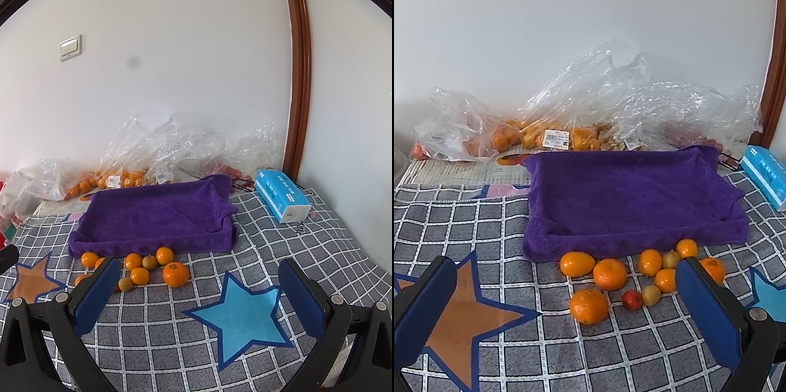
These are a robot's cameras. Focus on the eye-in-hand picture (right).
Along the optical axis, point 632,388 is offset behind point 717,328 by 13.7 cm.
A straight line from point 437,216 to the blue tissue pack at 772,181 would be 63.1 cm long.
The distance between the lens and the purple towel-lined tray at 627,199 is 43.9 cm.
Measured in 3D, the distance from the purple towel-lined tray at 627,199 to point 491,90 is 39.4 cm.
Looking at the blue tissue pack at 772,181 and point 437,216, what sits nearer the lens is point 437,216.
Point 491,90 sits 54.1 cm from the camera.
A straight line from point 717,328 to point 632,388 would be 20.2 cm long.
